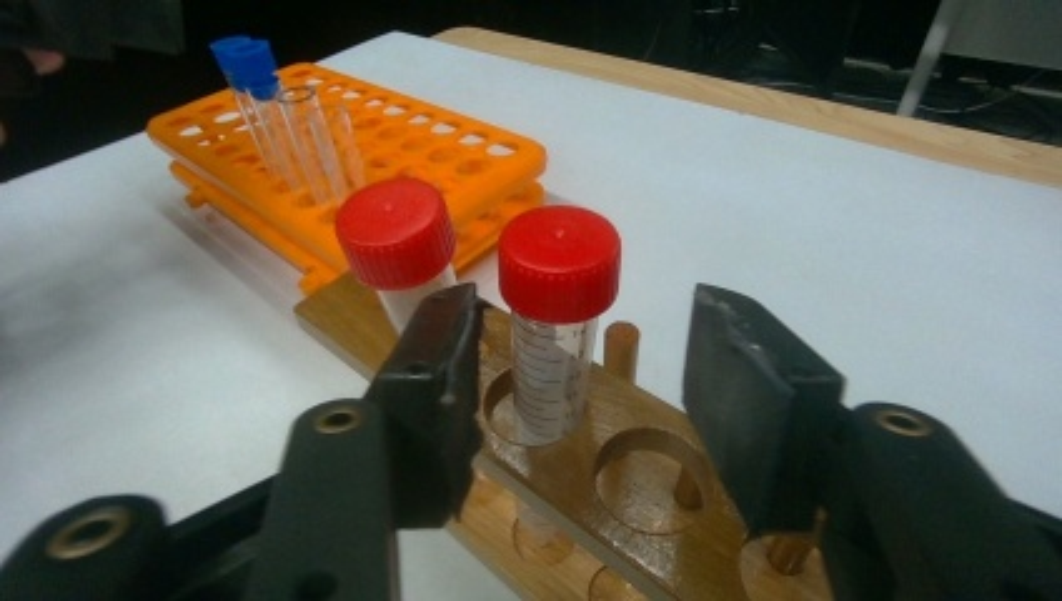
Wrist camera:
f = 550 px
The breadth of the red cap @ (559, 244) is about 0.019 meters.
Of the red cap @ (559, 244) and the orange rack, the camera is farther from the orange rack.
